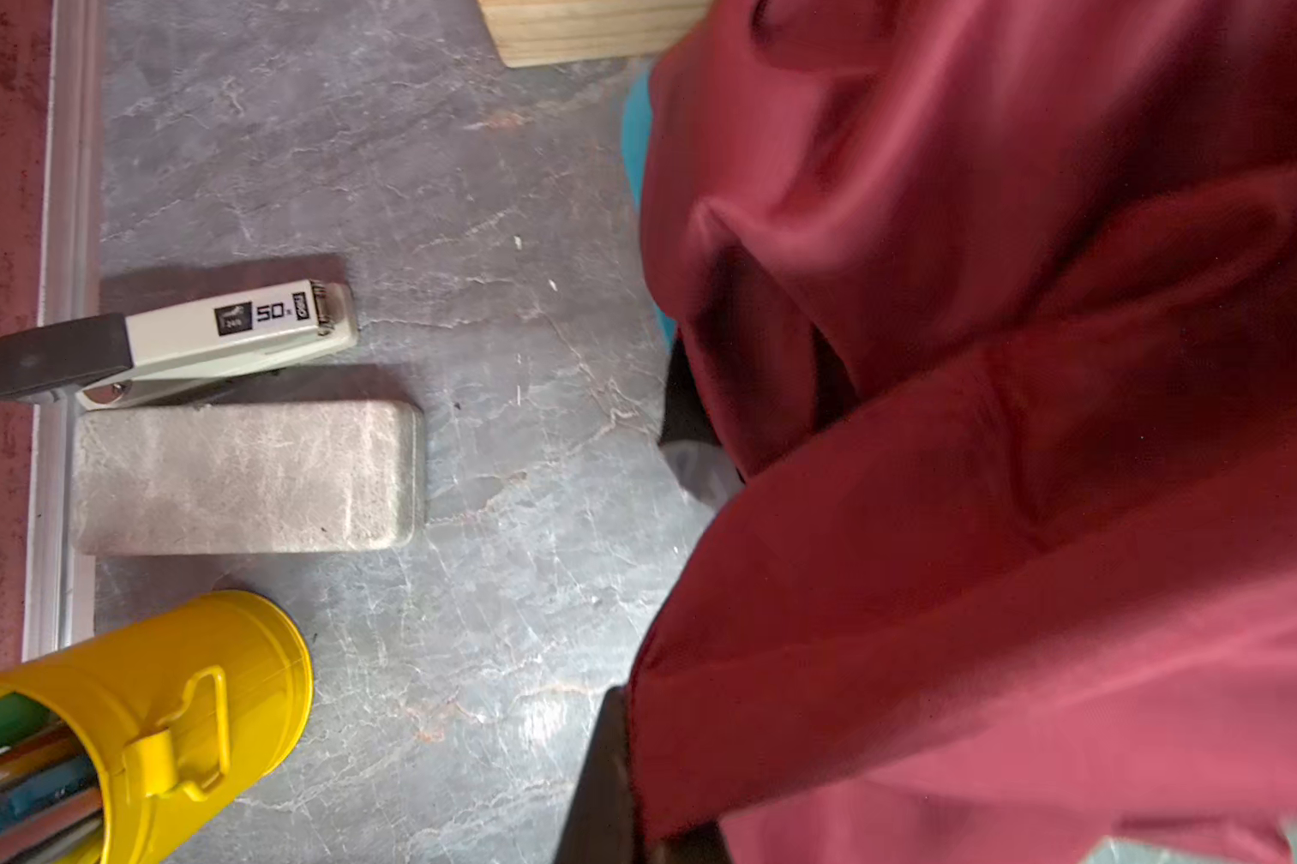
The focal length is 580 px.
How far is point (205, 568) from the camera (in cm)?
30.6
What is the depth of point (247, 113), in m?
0.322
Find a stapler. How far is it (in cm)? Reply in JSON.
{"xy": [171, 348], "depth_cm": 26.5}
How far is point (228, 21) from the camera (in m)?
0.326
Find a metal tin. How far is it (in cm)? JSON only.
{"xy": [239, 477], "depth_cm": 27.2}
